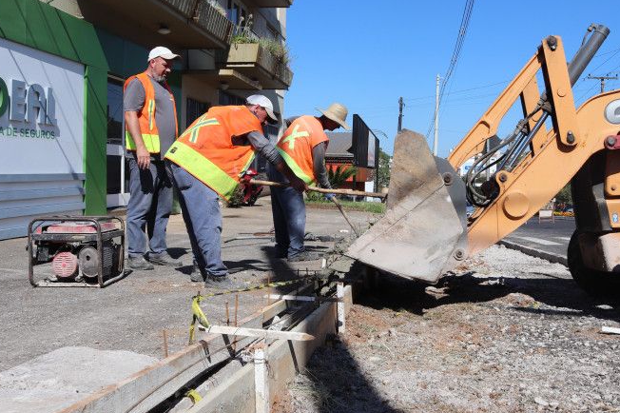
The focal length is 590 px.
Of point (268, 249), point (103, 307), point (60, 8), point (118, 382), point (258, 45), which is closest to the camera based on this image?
point (118, 382)

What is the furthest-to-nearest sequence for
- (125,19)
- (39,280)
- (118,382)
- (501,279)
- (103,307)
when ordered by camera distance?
1. (125,19)
2. (501,279)
3. (39,280)
4. (103,307)
5. (118,382)

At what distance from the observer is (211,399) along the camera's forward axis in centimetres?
227

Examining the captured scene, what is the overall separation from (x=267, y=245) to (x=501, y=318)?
4066 mm

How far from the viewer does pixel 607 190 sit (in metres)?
4.78

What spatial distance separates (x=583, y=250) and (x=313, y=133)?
291 cm

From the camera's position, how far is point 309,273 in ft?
19.1

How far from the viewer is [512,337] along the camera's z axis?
4.29 m

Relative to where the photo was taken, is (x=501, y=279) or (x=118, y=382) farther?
(x=501, y=279)

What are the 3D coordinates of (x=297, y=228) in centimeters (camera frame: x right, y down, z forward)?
(-14, 25, 664)

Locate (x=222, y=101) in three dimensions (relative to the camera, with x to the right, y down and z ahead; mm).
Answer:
(-2662, -3226, 18134)

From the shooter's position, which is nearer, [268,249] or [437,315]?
[437,315]

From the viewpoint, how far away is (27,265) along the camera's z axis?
606cm

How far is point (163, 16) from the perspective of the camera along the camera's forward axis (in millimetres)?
11636

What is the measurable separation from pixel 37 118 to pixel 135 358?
6748mm

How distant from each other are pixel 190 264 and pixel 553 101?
395cm

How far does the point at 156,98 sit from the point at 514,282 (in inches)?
169

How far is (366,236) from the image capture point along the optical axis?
178 inches

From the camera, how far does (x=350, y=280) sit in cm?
516

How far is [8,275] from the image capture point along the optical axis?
545 centimetres

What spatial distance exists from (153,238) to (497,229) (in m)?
3.56

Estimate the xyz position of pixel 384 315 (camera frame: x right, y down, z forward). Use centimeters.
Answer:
(61, 89, 478)
